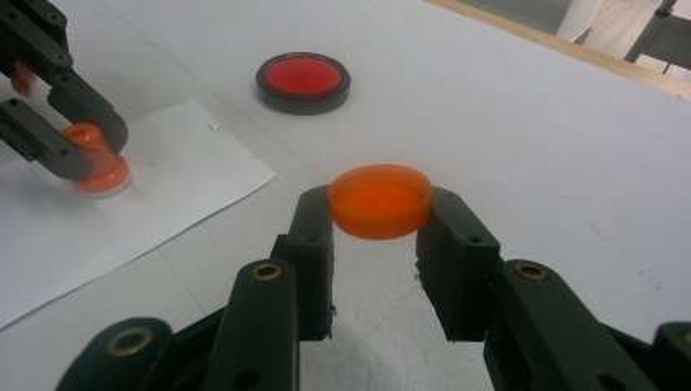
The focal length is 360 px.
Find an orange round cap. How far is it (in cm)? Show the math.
Location: (380, 194)
Opposite edges: (330, 202), (431, 202)
Size in the image = 431 - 330 = 101 px
Physical size ≈ 2.8 cm
Distance from the camera = focal length * physical size / size in the image = 360 * 2.8 / 101 = 10.0 cm
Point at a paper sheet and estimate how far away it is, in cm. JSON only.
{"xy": [72, 235], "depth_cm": 16.7}
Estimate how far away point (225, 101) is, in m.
0.251
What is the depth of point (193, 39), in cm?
31.1
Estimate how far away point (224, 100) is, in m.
0.252
